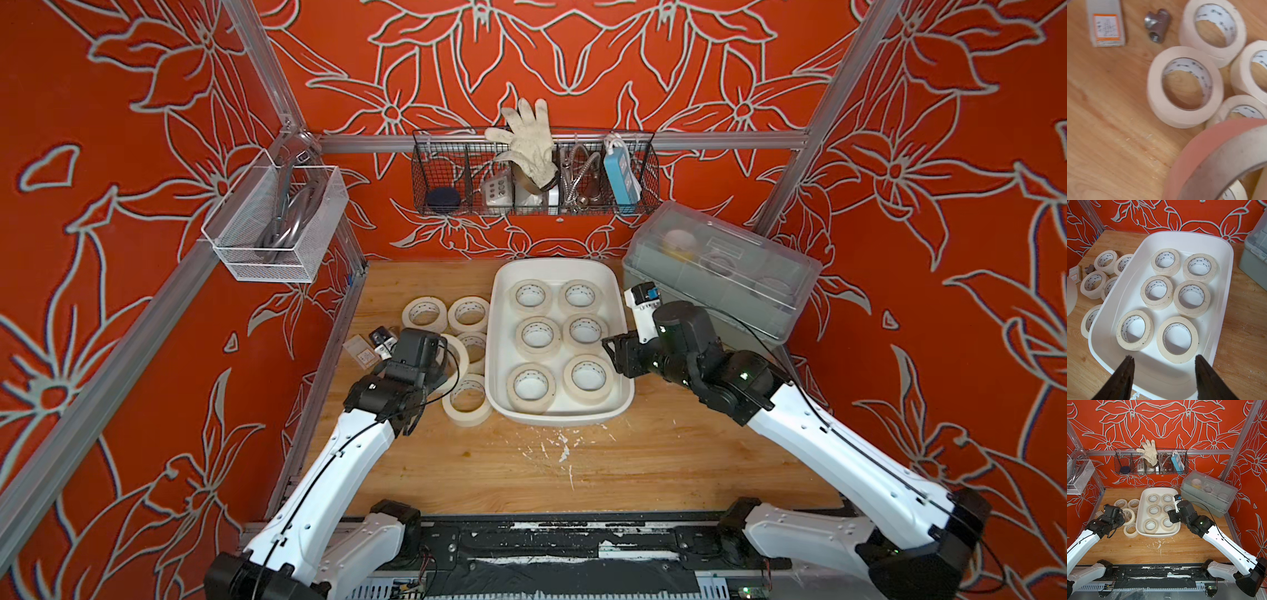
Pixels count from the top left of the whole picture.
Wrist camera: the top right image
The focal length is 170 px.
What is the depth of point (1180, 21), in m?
0.314
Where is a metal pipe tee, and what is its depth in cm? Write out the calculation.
Position in the image: (1157, 23)
Opposite edges: (1144, 19), (1167, 29)
Size in the image = √((1167 - 1144)² + (29 - 19)²) = 25 px
Physical size ≈ 3.9 cm
Depth = focal length × physical size / size in the image = 170 × 3.9 / 25 = 26.5 cm
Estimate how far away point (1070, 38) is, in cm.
25.8
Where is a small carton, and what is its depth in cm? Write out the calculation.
Position in the image: (1106, 14)
Opposite edges: (1087, 16), (1121, 11)
Size in the image = √((1121 - 1087)² + (16 - 11)²) = 34 px
Physical size ≈ 5.1 cm
Depth = focal length × physical size / size in the image = 170 × 5.1 / 34 = 25.5 cm
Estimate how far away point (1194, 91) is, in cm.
29.4
